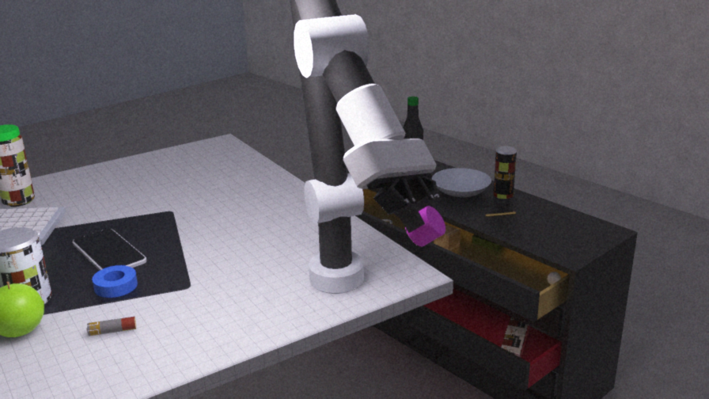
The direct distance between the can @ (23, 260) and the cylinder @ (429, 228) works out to sixty-two centimetres.
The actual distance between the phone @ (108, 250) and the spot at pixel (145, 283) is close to thirteen centimetres.
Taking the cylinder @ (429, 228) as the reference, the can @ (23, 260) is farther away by twenty-six centimetres.
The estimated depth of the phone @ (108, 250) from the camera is one hundred twenty-seven centimetres.
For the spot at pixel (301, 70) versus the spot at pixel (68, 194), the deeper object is the spot at pixel (68, 194).
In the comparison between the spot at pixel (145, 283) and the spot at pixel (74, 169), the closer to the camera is the spot at pixel (145, 283).
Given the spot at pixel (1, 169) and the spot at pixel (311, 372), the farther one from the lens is the spot at pixel (311, 372).
